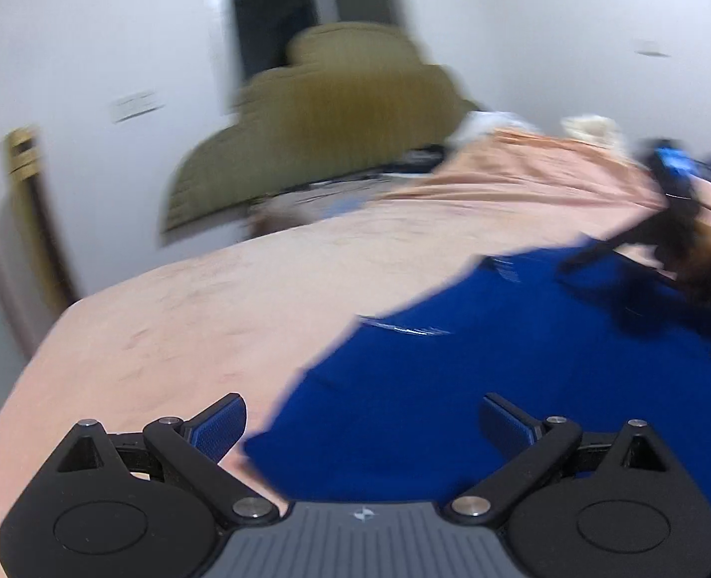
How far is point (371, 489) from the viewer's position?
0.592 feet

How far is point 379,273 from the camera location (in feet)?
1.52

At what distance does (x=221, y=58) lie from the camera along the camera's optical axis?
1.27 metres

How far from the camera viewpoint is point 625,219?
49.6 centimetres

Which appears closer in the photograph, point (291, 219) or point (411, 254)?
point (411, 254)

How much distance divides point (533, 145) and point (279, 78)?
109.3cm

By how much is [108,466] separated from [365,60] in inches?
76.88

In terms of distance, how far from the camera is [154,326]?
42.2 cm

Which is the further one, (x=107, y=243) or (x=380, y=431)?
(x=107, y=243)

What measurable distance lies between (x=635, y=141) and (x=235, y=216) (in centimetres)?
206.9

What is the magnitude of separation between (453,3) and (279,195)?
189.8 centimetres

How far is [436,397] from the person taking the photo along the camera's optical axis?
0.24 m

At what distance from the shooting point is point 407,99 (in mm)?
1809

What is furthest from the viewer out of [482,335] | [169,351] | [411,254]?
[411,254]

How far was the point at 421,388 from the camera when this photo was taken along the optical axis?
249 millimetres

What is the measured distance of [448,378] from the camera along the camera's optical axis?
25.4 cm

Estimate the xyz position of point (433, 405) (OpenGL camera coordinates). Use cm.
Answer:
(5.1, -7.7, -23.2)

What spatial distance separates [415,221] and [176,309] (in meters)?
0.43

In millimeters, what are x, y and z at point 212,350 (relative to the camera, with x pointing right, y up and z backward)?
(-146, -61, -351)

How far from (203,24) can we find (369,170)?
1047mm

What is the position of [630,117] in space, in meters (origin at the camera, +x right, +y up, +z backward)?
(1.468, 0.953, -1.412)

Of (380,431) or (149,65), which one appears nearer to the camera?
(380,431)

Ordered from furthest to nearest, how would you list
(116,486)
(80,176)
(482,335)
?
1. (80,176)
2. (482,335)
3. (116,486)
